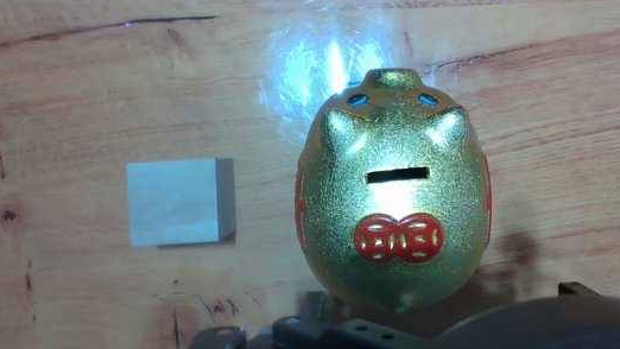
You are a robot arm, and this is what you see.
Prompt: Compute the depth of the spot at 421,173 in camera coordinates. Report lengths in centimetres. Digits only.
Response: 30.5

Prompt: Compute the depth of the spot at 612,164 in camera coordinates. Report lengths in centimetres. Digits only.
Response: 41.2

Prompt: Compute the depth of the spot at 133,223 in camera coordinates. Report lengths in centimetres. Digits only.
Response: 37.8

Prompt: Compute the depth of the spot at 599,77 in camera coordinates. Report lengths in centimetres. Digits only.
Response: 41.0

